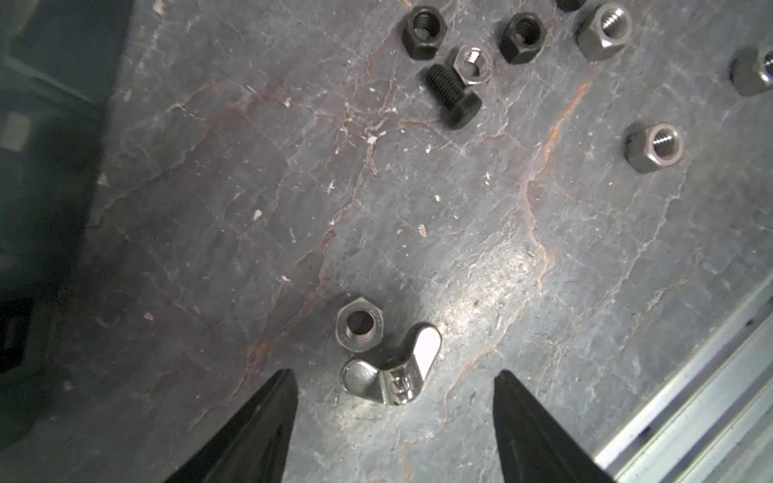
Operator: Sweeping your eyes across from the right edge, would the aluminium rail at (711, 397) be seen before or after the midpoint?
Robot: before
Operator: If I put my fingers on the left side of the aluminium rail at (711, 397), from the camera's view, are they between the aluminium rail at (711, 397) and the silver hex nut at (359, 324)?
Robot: yes
